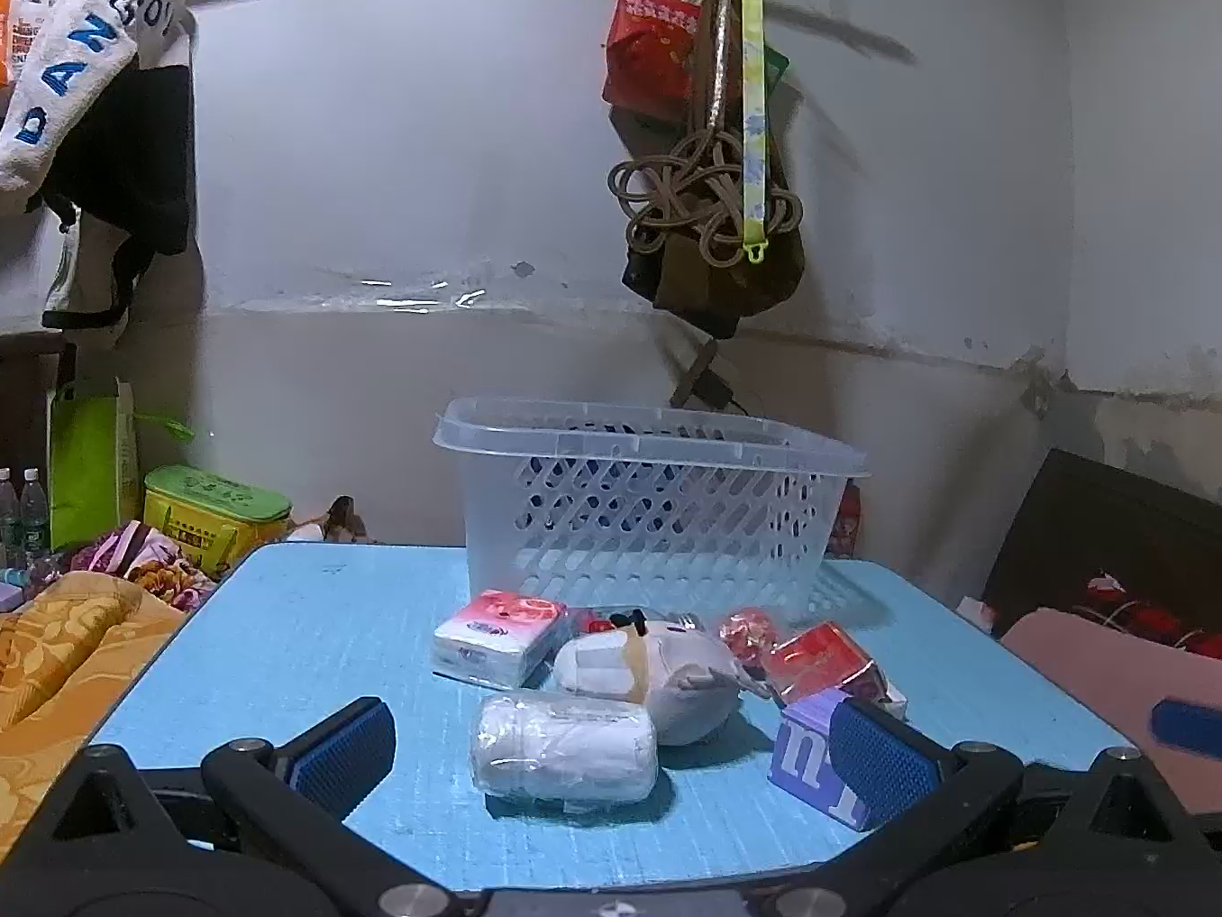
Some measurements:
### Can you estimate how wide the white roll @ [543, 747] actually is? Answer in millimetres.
The white roll @ [543, 747]: about 42 millimetres.

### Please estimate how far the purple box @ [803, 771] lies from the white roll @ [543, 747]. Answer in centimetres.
approx 11.5 centimetres

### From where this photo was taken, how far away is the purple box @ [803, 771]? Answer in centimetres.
It's about 27.3 centimetres away.

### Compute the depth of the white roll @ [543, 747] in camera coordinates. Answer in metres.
The depth is 0.243 metres.

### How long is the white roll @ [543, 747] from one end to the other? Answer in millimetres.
Best guess, 71 millimetres.

